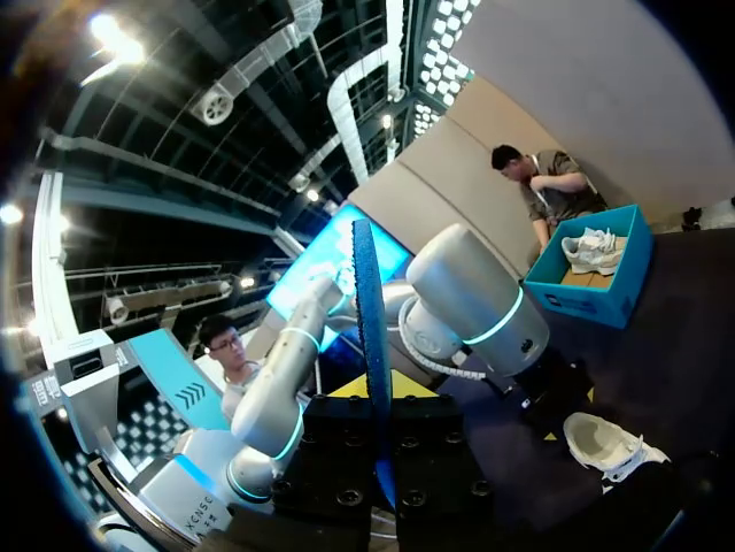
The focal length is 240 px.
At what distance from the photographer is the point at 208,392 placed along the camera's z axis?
1833 mm

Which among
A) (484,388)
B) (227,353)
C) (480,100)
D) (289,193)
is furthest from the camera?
(289,193)

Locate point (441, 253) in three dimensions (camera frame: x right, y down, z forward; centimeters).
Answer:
(5.8, -3.0, 23.8)

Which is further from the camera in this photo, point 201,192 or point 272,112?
point 201,192

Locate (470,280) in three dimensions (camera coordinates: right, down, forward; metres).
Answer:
(0.088, -0.003, 0.235)

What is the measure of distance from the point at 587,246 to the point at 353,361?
80.05 inches

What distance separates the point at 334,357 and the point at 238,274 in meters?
5.52

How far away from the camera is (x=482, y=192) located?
6.954ft

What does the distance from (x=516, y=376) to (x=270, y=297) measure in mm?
1881

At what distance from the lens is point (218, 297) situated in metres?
5.76

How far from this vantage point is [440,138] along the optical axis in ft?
6.81

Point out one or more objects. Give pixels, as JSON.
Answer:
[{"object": "insole", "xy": [370, 334]}]

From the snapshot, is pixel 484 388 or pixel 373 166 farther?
pixel 373 166

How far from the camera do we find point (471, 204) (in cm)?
213.3

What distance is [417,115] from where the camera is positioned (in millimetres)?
5519

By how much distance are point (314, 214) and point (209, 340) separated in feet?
22.45

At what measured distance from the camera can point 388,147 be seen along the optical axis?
259.18 inches

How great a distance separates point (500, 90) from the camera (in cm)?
104.8
